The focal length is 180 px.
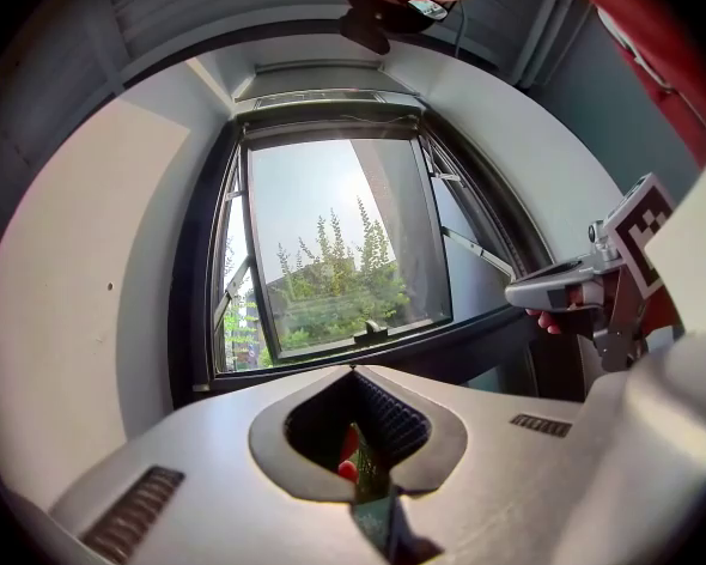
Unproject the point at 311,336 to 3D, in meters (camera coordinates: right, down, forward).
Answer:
(-0.145, 0.192, 0.613)

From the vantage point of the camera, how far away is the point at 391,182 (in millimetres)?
634

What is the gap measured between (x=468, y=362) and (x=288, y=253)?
0.568 metres

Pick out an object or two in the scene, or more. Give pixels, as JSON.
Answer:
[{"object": "pale housing", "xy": [329, 96]}]

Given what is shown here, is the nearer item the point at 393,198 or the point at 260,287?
the point at 260,287

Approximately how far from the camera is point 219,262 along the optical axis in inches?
14.51

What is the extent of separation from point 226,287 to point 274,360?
0.314 m

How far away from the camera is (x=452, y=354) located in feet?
0.845

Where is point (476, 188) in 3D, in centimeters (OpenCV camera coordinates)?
(34.0, -25.7, 40.2)

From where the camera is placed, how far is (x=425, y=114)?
52.0 centimetres

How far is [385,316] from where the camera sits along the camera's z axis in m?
0.658

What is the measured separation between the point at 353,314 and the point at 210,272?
463 millimetres

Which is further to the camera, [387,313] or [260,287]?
[387,313]

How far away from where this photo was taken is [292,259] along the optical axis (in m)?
0.584

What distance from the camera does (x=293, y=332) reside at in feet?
1.968

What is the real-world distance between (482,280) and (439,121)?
605mm

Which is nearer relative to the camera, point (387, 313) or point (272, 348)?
point (272, 348)

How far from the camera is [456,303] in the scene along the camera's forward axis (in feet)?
2.309
